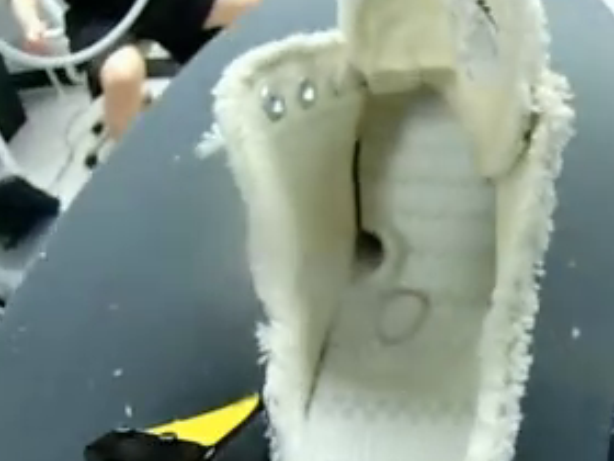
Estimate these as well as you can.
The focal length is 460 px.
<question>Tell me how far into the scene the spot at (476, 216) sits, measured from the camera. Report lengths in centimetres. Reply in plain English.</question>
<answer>The camera is separated from the spot at (476, 216) by 19.6 centimetres.</answer>
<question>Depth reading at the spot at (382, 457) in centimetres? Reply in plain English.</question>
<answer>The spot at (382, 457) has a depth from the camera of 13.2 centimetres.</answer>
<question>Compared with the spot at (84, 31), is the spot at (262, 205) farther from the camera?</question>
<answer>No.</answer>
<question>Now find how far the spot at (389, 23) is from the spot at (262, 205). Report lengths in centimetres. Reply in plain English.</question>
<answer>As the crow flies, the spot at (262, 205) to the spot at (389, 23) is 7.9 centimetres.</answer>
